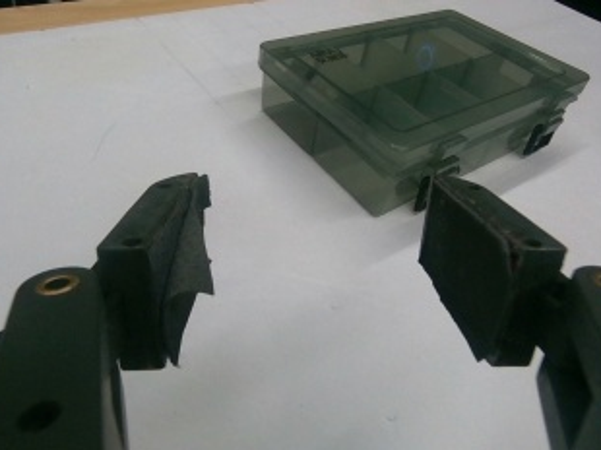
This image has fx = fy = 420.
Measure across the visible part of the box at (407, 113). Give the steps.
Real size ≈ 21.3 cm
Opposite edges: (288, 134), (586, 83)
Apparent size = √((586 - 288)² + (134 - 83)²) = 302 px
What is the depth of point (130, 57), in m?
0.335
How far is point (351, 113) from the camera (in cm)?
23.3
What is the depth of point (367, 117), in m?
0.232
